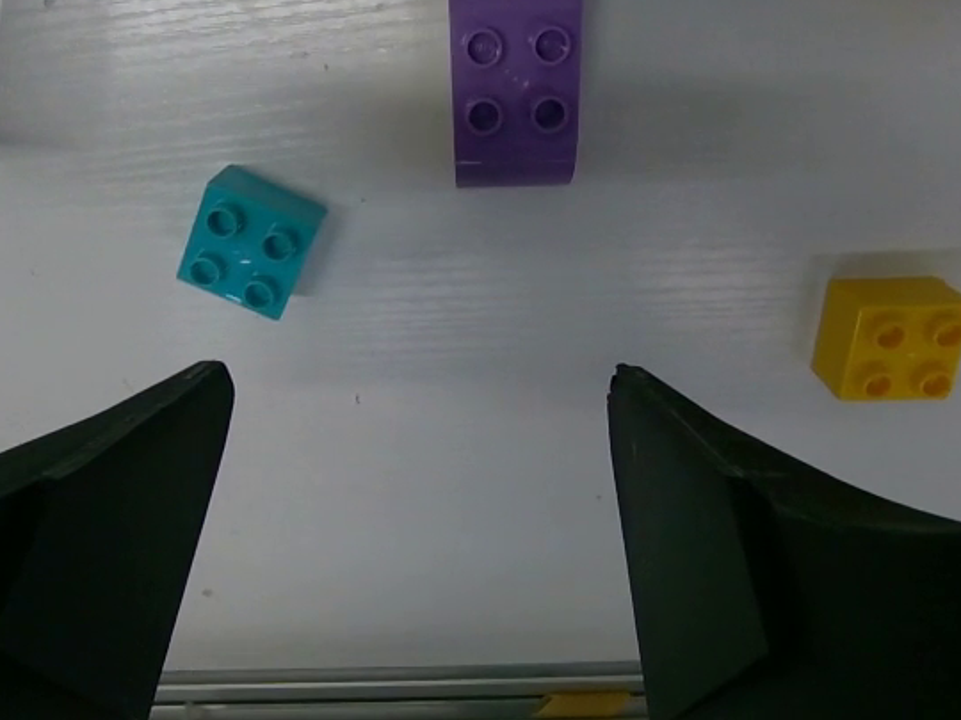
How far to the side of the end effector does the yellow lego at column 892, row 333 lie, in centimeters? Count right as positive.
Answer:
+13.6
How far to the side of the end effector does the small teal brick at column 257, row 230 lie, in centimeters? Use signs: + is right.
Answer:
-4.2
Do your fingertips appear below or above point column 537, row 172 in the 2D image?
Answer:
below
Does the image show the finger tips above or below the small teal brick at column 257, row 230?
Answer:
below
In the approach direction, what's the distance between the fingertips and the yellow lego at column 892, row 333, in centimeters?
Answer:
3.7
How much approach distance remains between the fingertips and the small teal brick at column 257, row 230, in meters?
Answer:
0.053
